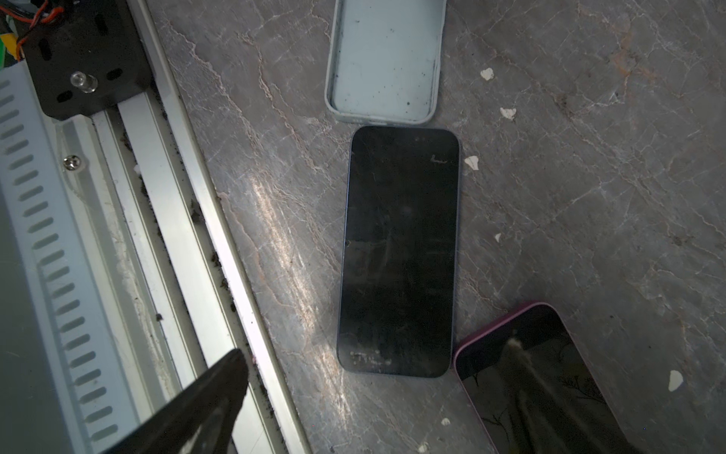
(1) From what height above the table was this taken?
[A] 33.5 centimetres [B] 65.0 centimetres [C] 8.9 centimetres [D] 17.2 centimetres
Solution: [D]
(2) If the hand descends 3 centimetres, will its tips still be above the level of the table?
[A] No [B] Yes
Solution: [B]
